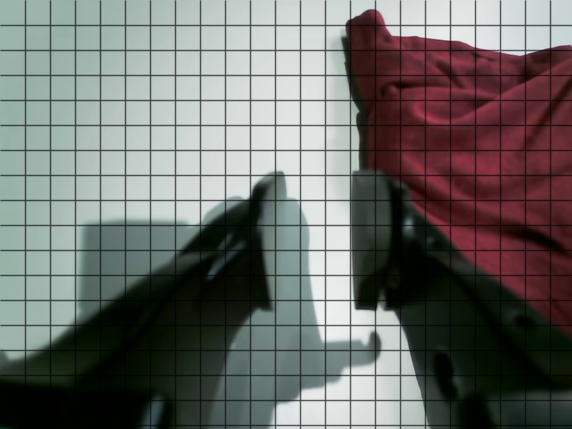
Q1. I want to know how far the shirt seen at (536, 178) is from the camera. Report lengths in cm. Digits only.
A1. 16.7

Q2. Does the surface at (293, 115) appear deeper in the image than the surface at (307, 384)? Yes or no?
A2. Yes

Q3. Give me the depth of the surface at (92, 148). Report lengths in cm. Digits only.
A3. 16.5

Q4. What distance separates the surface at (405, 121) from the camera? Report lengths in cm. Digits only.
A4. 16.0

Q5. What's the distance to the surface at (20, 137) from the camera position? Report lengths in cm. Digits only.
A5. 16.3

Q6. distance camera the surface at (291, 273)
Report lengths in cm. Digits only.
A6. 15.8

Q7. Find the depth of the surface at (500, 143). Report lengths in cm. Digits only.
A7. 17.1

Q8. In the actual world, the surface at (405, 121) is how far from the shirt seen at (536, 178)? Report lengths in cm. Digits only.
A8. 8.6

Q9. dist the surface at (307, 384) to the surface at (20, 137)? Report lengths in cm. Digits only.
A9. 17.1

